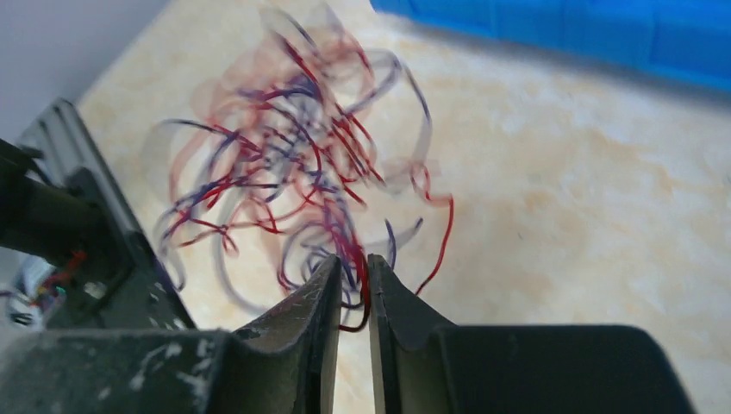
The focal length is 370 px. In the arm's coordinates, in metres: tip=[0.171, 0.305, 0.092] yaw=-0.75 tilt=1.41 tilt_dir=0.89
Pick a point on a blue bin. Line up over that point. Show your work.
Blue bin: pixel (661, 36)
Spot straight below the gripper: (414, 309)
Gap right in the image ≈ 0.142 m
Gap up in the image ≈ 0.095 m
Image right, in the arm's axes = (cos(yaw), sin(yaw)) = (cos(-0.75), sin(-0.75)) = (0.732, -0.682)
Image up, in the arm's axes = (-sin(yaw), cos(yaw)) = (0.682, 0.732)
Move = gap right × image right + gap up × image up = 0.142 × (0.732, -0.682) + 0.095 × (0.682, 0.732) = (0.169, -0.027) m
New position = tip + move = (0.171, 0.305) + (0.169, -0.027) = (0.340, 0.278) m
Distance to move = √(0.169² + (-0.027)²) = 0.171 m
Lined up before the move (within 0.02 m)? 0.171 ≥ 0.02, so no
